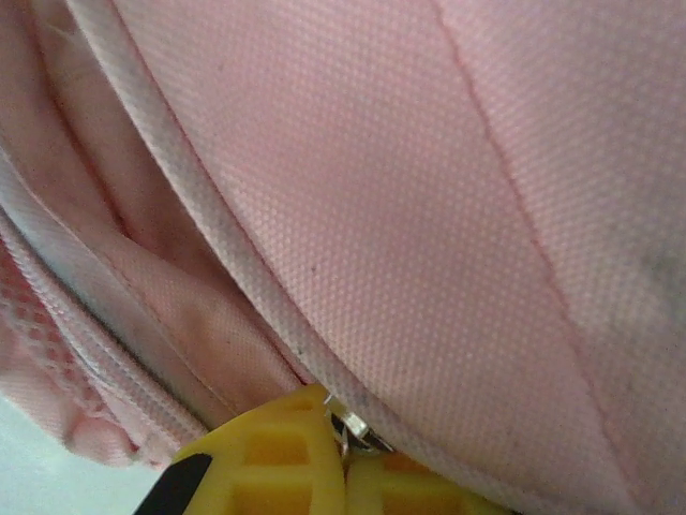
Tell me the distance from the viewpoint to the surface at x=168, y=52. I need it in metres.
Approximately 0.065 m
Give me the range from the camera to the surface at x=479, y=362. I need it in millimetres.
Approximately 62 mm
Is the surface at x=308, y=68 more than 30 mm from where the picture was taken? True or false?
True
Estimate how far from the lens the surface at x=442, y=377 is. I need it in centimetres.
Approximately 6.4 cm
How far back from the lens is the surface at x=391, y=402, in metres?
Approximately 0.068 m
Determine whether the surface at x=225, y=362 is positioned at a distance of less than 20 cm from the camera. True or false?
True
